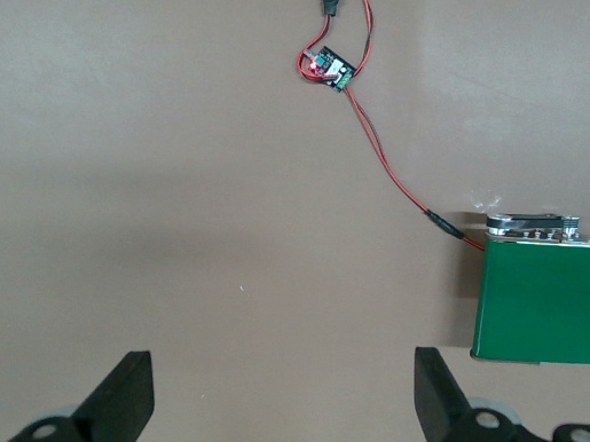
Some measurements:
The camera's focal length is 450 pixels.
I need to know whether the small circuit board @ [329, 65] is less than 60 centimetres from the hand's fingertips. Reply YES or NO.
YES
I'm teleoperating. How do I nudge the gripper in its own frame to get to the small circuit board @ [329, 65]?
2.8 centimetres right; 18.1 centimetres up; 39.2 centimetres forward
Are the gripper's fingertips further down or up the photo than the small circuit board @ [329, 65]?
down
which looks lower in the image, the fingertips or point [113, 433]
point [113, 433]
